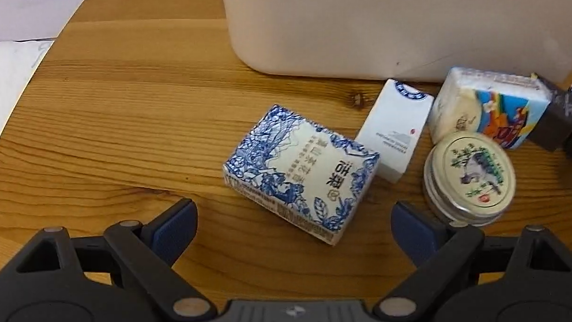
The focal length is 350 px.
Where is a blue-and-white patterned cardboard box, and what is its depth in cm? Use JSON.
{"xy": [301, 174], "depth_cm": 15.9}
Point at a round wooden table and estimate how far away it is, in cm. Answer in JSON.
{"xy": [116, 96], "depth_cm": 21.2}
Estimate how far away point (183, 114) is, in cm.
20.5
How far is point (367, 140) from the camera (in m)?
0.180
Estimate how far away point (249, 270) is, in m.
0.153
